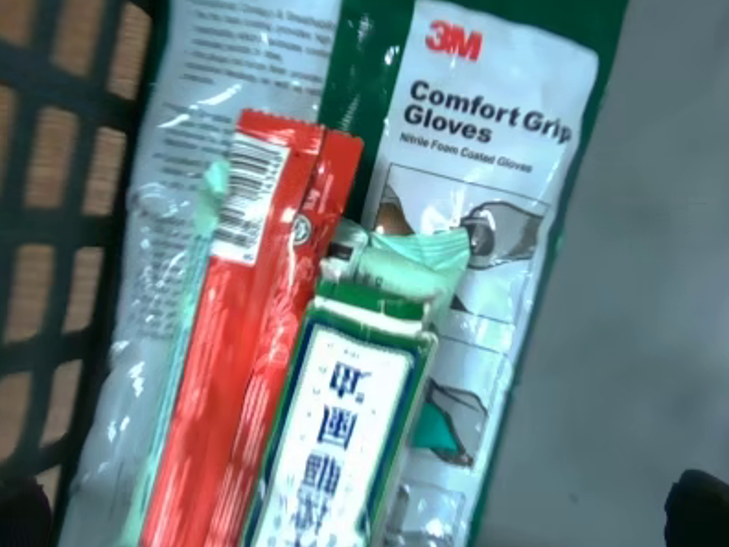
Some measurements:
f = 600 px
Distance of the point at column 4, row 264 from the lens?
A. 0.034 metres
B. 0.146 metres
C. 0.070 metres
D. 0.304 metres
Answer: B.
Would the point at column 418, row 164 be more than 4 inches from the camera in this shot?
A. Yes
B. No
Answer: A.
